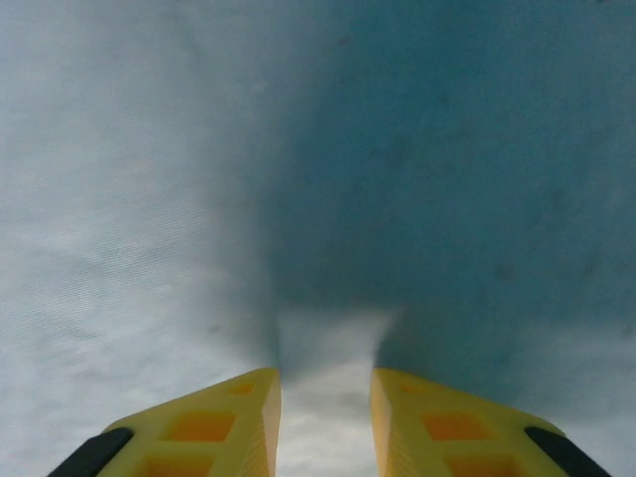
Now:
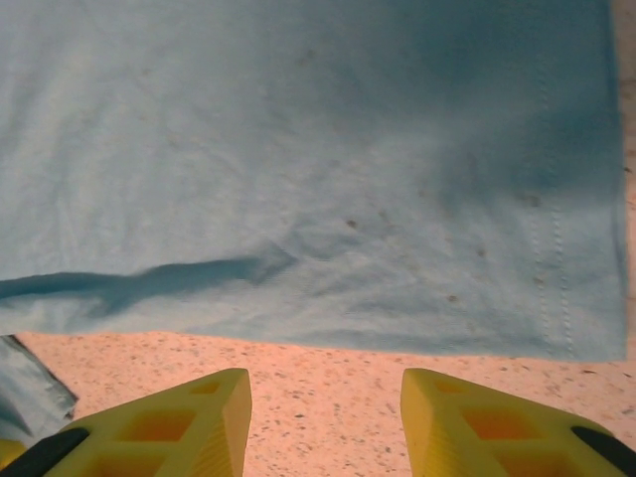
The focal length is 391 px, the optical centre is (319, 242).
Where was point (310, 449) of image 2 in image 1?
out of view
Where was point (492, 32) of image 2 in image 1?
out of view
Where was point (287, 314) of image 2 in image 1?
out of view
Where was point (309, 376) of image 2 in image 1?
out of view
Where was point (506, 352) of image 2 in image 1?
out of view
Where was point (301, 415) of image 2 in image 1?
out of view
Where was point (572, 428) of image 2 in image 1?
on the gripper
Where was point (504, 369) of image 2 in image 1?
out of view
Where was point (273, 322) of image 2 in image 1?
out of view
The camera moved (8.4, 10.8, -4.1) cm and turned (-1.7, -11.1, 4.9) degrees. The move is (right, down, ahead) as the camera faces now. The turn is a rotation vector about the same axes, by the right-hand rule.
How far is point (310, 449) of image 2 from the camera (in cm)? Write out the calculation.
Same point in image 1: out of view, so can't triangulate
Depth by eye: about 21.4 cm
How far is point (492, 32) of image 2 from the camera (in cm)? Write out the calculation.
Same point in image 1: out of view, so can't triangulate
Depth by eye: about 10.0 cm
